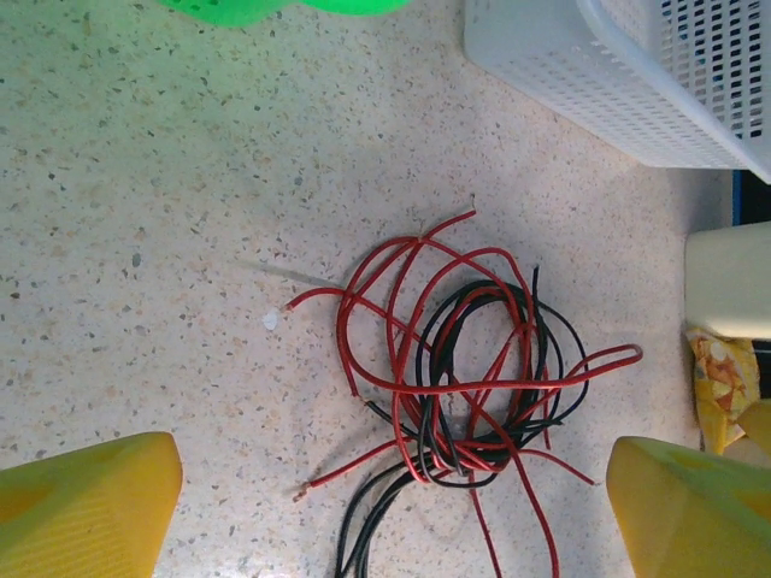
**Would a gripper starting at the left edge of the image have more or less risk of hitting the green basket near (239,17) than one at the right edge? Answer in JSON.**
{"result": "more"}

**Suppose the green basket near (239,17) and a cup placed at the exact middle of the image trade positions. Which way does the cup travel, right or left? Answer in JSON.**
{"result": "left"}

